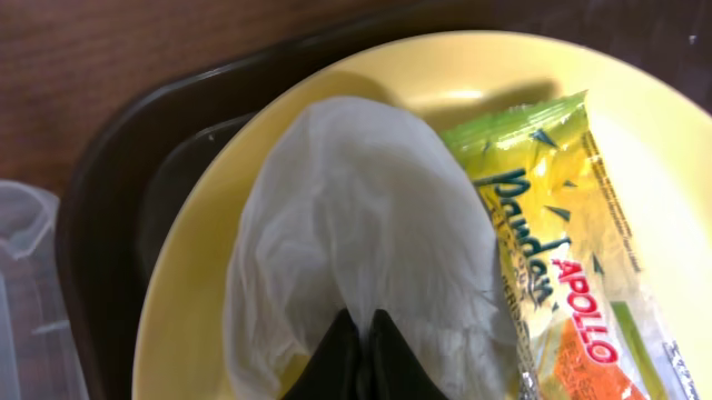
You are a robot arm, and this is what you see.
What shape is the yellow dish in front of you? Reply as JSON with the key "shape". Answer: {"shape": "round"}
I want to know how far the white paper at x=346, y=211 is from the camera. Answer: 9.6 centimeters.
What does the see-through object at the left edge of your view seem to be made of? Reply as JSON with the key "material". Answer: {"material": "clear plastic"}
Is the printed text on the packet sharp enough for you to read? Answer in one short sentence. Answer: Yes, the words "Pandan" and "APOLLO" are readable.
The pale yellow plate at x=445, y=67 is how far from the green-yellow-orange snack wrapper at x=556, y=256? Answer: 6.5 centimeters.
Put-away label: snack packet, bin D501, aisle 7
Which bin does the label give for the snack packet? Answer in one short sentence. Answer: The label gives bin D501.
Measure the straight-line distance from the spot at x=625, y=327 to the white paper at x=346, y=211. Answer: 8.6 centimeters.
